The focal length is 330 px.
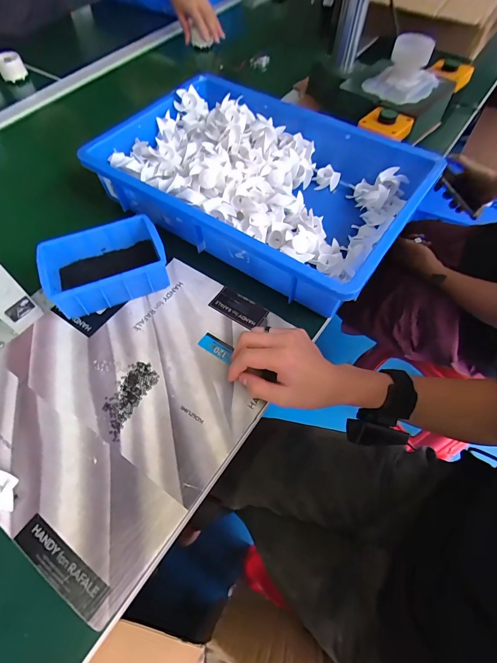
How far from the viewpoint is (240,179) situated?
0.49 metres

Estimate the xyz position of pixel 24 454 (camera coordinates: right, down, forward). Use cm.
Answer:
(-23.1, 12.7, 33.3)

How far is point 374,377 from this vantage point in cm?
37.7

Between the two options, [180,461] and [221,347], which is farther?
[221,347]

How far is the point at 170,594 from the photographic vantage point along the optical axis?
0.80 m

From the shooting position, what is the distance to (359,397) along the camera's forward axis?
1.190 feet

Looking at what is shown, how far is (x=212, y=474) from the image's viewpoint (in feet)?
1.07

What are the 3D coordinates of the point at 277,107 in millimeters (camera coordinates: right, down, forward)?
(44, -347, 534)

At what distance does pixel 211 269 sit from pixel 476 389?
36.1cm

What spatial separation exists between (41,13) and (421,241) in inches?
46.38

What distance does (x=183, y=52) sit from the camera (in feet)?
2.77

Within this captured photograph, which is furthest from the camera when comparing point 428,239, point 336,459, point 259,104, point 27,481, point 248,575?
point 248,575

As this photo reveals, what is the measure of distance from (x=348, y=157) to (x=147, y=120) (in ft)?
1.03

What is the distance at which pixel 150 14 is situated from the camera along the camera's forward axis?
2.933ft

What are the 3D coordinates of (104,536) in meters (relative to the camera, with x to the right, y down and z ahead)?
(-0.132, 0.188, 0.292)

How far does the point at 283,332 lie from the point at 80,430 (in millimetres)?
241

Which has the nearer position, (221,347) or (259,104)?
(221,347)

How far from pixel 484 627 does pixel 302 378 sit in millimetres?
277

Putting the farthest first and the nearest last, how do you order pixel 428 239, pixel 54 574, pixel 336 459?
pixel 428 239, pixel 336 459, pixel 54 574

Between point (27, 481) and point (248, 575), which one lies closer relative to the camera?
point (27, 481)

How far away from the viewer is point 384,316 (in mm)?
691

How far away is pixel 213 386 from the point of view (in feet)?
1.22

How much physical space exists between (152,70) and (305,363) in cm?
95.0
